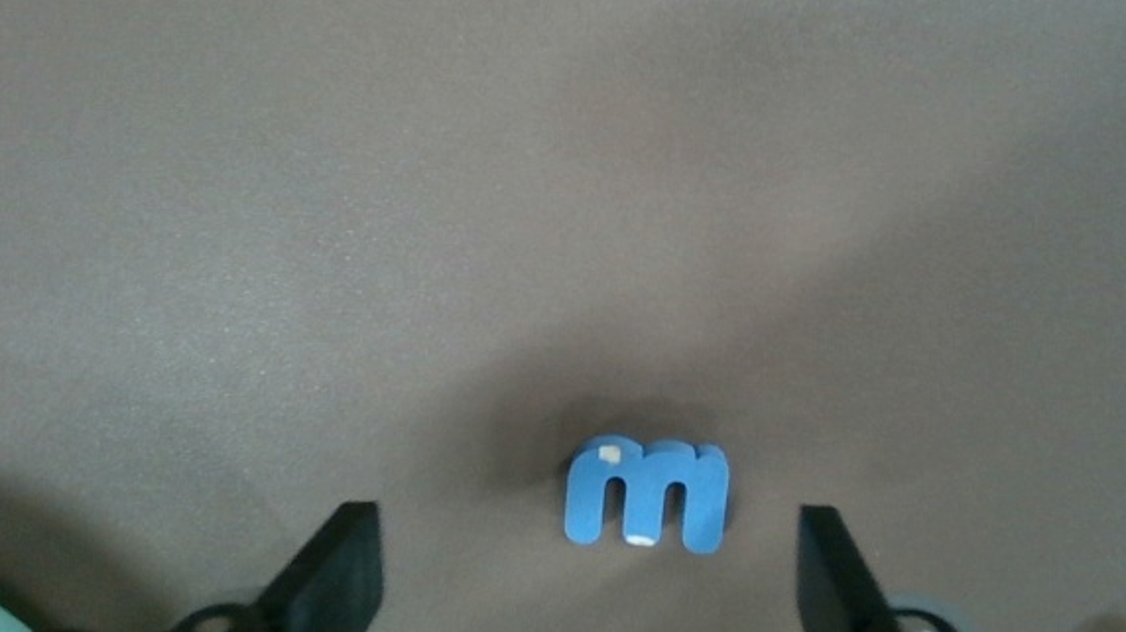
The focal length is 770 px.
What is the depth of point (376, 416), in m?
0.178
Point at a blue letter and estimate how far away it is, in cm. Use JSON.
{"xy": [658, 467], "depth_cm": 17.3}
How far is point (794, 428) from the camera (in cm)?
17.9
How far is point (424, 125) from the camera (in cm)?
16.9
